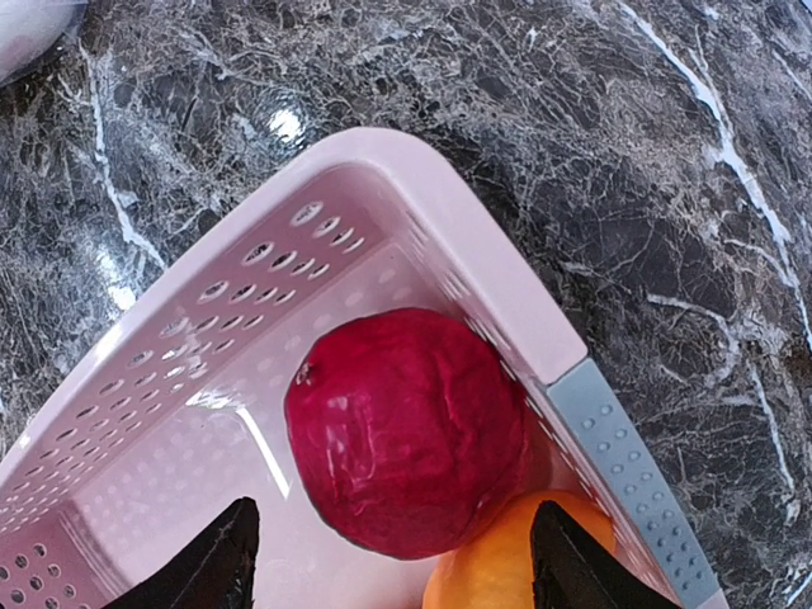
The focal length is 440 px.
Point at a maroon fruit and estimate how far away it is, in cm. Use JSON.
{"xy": [404, 409], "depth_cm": 9.7}
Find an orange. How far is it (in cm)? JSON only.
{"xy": [486, 574], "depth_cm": 10.7}
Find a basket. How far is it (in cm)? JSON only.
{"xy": [161, 430], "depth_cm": 17.4}
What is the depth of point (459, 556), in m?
0.112
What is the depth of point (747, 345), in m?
0.149
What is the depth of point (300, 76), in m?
0.166
